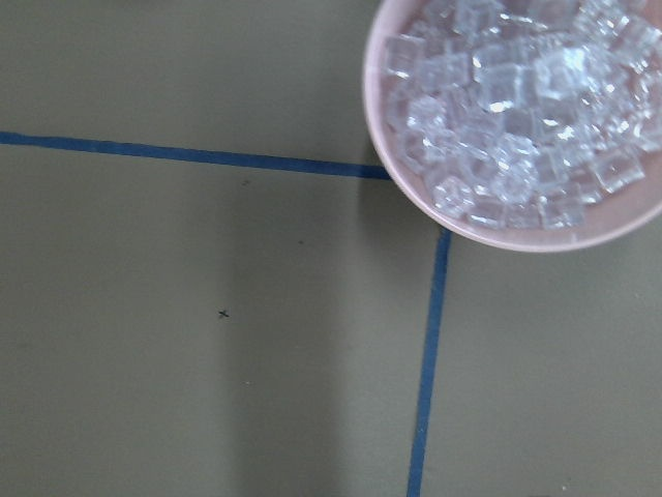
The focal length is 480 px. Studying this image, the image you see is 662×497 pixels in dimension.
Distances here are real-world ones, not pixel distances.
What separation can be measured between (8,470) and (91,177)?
0.260m

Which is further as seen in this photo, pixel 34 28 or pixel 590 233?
pixel 34 28

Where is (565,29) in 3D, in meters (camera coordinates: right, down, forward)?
(0.137, -0.128, 0.281)

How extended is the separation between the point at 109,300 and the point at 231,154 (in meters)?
0.155

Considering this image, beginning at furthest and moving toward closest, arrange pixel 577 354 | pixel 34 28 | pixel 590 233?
1. pixel 34 28
2. pixel 577 354
3. pixel 590 233

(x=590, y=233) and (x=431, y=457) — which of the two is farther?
(x=431, y=457)

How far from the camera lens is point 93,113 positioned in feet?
1.256

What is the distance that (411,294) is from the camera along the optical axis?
36.3 cm

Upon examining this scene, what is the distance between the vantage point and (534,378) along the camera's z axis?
0.356 meters

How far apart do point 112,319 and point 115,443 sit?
0.338ft

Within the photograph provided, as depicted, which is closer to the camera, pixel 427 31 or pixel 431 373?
pixel 427 31

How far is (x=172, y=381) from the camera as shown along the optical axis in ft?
1.265

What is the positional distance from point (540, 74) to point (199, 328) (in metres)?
0.301

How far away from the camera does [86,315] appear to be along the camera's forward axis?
391mm

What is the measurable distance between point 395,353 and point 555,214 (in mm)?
153

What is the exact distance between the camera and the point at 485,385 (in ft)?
1.182

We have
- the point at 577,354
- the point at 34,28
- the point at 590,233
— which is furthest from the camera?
the point at 34,28

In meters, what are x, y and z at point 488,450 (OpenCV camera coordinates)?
(0.118, 0.154, 0.362)

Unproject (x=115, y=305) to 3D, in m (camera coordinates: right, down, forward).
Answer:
(-0.176, 0.048, 0.388)

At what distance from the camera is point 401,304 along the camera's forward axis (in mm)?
364

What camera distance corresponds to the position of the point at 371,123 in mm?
302

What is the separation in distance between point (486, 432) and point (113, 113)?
0.382 meters

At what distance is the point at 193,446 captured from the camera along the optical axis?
38.6 cm
